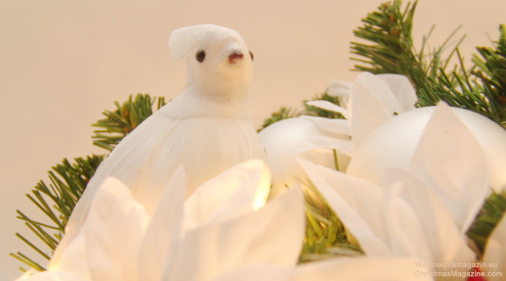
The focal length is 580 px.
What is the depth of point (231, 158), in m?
0.24
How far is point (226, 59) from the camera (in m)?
0.25
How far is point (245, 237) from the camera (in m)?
0.18
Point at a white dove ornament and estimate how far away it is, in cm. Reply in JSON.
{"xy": [186, 125], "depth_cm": 24.2}
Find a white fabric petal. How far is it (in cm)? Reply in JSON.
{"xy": [452, 165], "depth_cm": 19.5}
